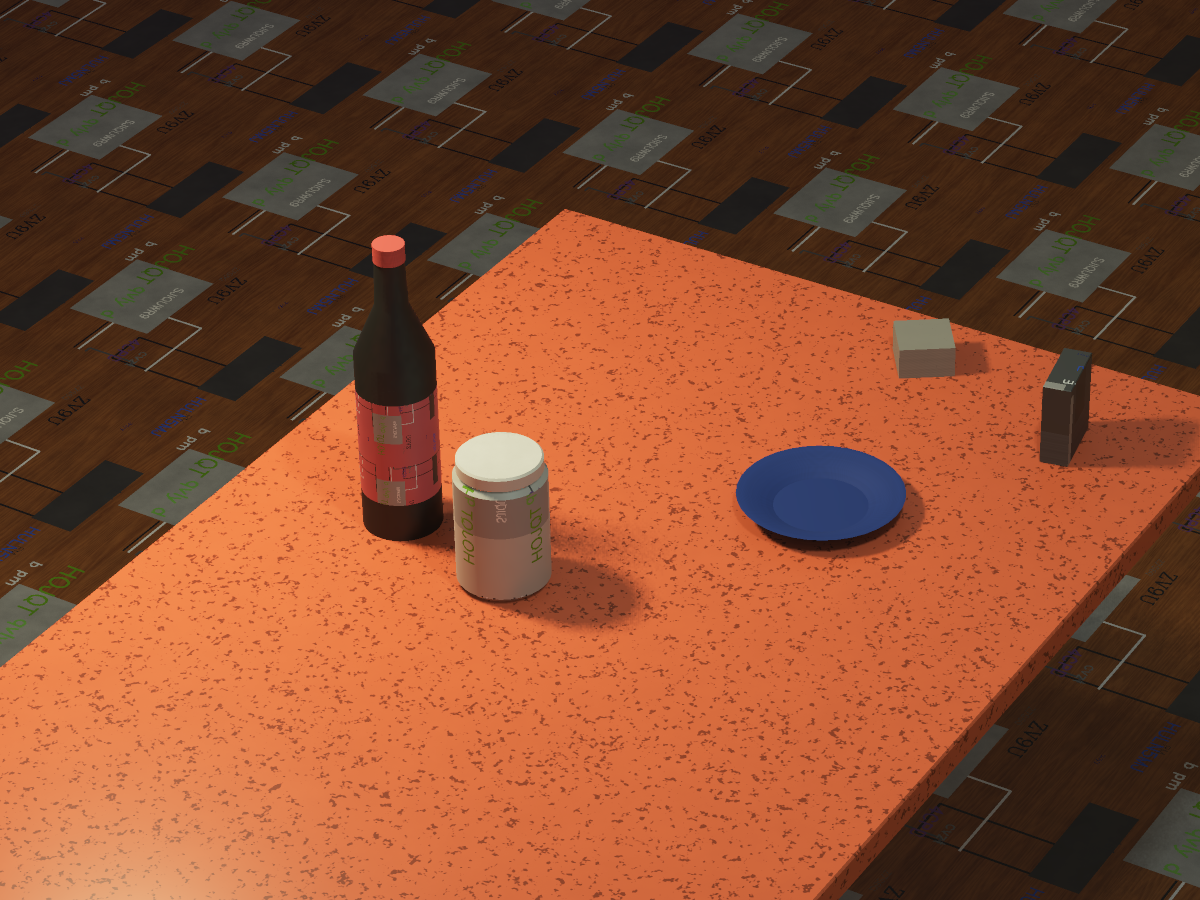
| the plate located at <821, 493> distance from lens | 3.94 m. |
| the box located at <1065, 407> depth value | 3.94 m. |
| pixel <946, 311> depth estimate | 5.67 m. |
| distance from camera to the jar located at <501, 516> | 3.75 m. |
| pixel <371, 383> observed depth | 3.80 m. |
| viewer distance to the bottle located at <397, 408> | 3.81 m. |
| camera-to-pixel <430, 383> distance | 3.82 m. |
